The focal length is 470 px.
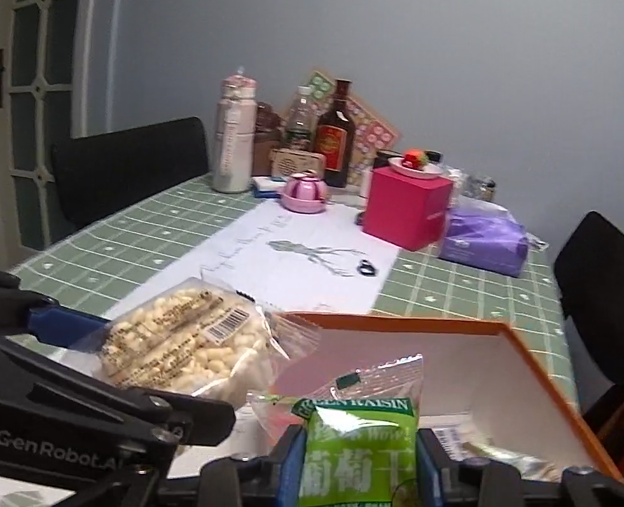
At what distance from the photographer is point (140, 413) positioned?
120 mm

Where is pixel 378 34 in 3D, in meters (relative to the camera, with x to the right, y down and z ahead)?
(0.139, -0.511, 1.016)

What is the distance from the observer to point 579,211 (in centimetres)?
98.1

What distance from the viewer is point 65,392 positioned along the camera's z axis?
0.11 m

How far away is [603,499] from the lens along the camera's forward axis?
0.07 m

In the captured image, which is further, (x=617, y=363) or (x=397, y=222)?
(x=397, y=222)

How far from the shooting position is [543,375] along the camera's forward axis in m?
0.33

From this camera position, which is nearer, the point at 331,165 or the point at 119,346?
the point at 119,346

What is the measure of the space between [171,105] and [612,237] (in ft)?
3.72

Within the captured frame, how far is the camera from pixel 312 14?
1048 millimetres

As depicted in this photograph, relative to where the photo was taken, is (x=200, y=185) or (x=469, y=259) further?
(x=200, y=185)

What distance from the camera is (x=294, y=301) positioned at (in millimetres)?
617

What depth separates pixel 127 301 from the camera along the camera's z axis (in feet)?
1.89

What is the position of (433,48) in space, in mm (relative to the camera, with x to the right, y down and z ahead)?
(258, -472, 983)

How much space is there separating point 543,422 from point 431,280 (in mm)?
413

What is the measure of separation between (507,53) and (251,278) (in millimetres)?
747

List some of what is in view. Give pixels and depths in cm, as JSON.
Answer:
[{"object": "raisin pack", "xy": [357, 463], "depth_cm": 12.1}]

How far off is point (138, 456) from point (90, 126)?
4.922 feet
